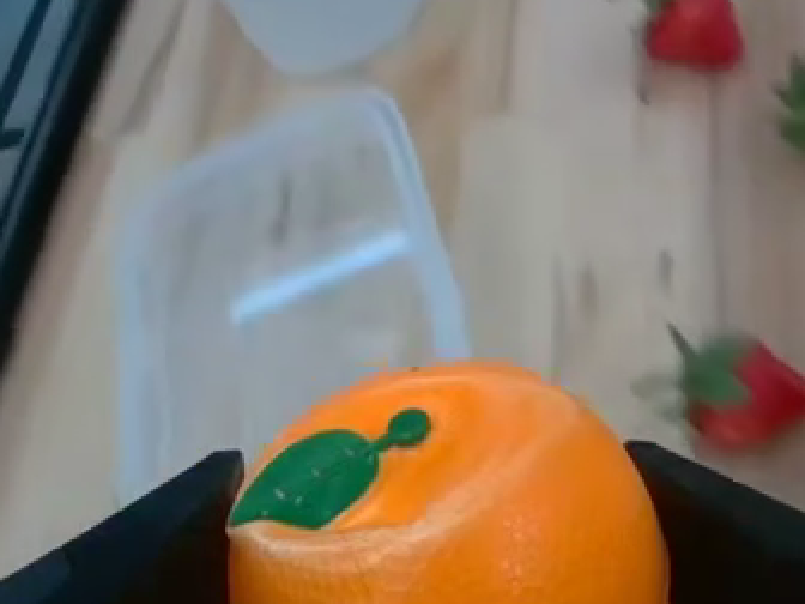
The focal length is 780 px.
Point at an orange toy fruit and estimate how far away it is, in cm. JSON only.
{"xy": [449, 554], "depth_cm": 7.4}
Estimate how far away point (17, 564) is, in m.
0.328
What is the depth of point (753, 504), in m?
0.084
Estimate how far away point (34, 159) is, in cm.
41.1
